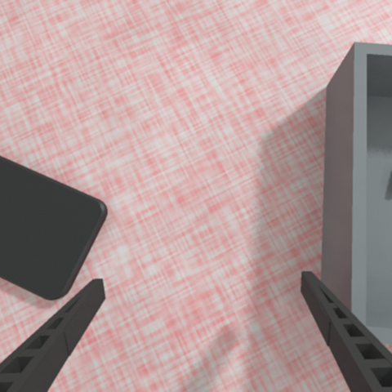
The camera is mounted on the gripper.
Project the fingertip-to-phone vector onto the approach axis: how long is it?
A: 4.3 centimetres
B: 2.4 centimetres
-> A
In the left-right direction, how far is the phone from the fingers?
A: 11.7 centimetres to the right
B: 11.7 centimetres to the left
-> B
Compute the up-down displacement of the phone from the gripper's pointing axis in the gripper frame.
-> 1.9 centimetres up
